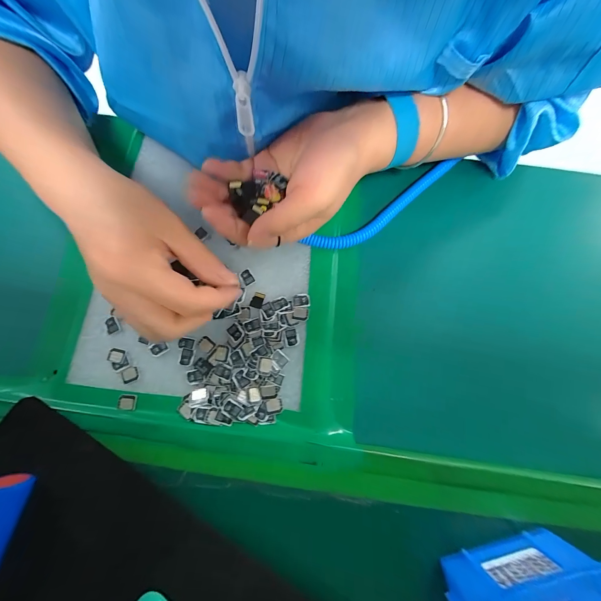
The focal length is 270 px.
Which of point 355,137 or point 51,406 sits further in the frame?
point 51,406

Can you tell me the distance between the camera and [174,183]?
0.29 metres

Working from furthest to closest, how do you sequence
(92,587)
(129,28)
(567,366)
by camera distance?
1. (567,366)
2. (92,587)
3. (129,28)

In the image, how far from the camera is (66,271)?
10.20 inches

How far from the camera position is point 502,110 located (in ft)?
0.69

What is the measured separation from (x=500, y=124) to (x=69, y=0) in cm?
31.4

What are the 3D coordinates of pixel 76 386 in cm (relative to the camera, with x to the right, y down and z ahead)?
(-19.3, 7.4, 23.3)

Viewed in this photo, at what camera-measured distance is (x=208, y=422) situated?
217 mm

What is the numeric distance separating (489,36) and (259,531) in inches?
14.76

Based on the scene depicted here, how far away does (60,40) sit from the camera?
0.711 feet

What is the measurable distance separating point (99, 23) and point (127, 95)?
0.04 m

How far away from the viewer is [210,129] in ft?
0.61

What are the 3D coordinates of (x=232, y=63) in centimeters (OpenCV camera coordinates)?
(-3.6, -12.4, 14.2)

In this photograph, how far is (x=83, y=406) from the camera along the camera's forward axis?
0.721ft

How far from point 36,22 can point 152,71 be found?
0.13 metres

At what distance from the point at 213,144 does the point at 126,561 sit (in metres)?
0.32

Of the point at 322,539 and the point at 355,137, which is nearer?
the point at 355,137

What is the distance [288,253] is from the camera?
0.25 meters

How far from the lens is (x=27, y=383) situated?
0.23m

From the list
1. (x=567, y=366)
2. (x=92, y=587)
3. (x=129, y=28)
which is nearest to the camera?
(x=129, y=28)

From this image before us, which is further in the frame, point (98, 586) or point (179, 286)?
point (98, 586)

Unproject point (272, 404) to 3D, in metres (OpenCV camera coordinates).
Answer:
(-0.023, 0.087, 0.226)

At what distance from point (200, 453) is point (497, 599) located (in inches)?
8.11
